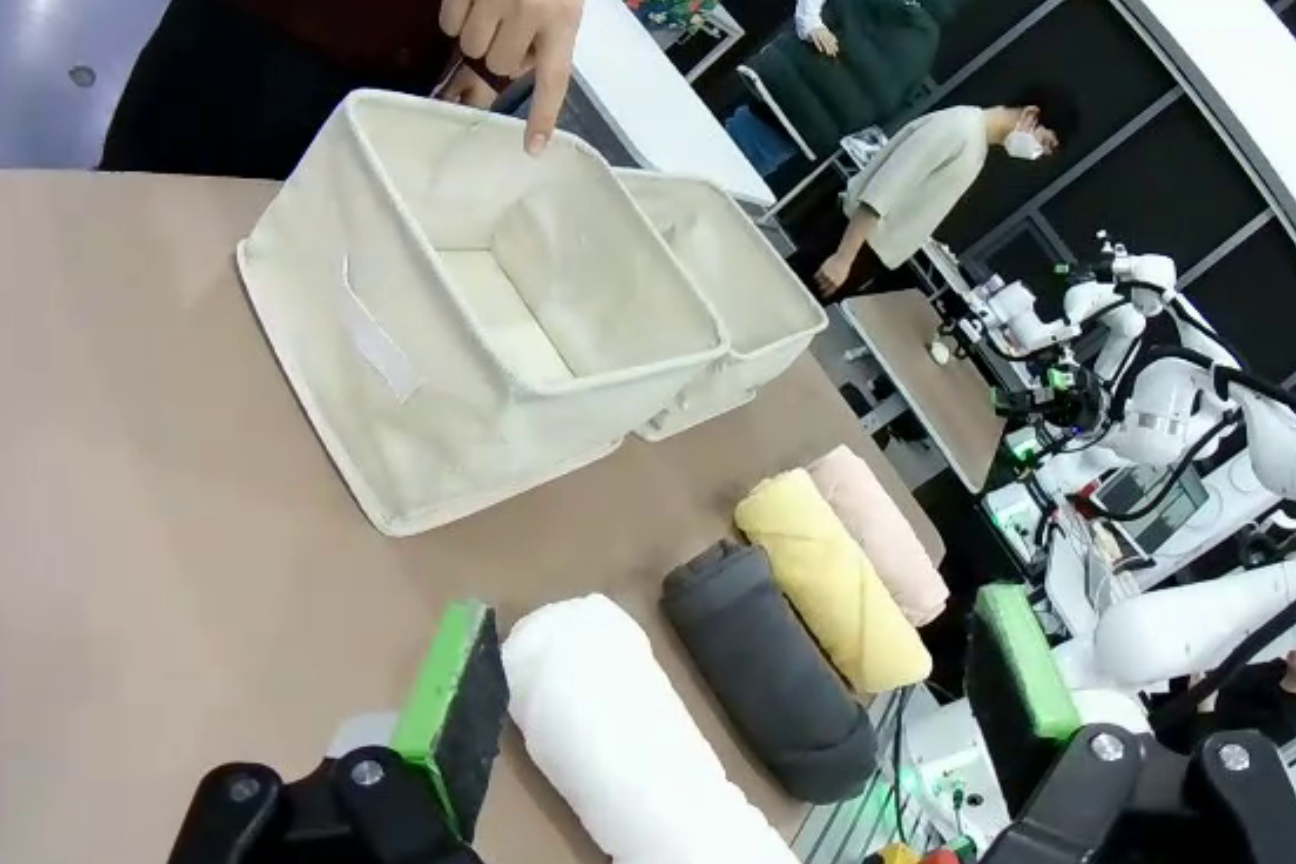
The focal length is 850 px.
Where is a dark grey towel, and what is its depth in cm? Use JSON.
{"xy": [764, 670], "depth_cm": 56.0}
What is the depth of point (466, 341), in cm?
40.8
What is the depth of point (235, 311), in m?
0.451
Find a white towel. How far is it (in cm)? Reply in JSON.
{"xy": [602, 719], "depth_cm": 40.5}
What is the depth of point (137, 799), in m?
0.252
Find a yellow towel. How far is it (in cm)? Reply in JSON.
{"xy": [785, 517], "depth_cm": 73.4}
